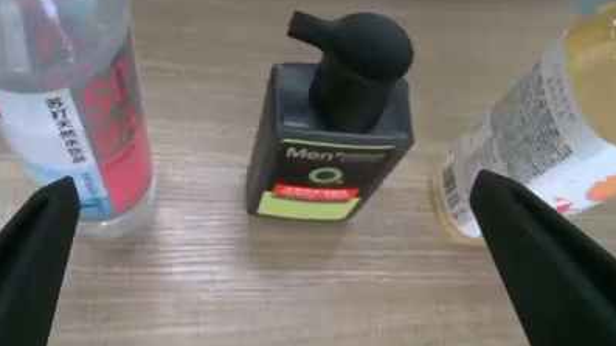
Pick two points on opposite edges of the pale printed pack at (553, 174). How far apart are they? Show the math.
Actual size: about 6.2 cm
Edges: (492, 112), (587, 208)
Size in pixels = sqrt((587 - 492)^2 + (208 - 112)^2) = 135 px
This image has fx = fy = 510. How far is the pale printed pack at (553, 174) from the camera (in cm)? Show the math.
Depth = focal length * actual size / size in pixels = 510 * 6.2 / 135 = 23.4 cm
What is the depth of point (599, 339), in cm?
8.1
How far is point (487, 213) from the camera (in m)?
0.12
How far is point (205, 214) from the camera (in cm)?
29.3
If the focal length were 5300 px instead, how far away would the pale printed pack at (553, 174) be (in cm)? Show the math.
Depth = focal length * actual size / size in pixels = 5300 * 6.2 / 135 = 243.4 cm
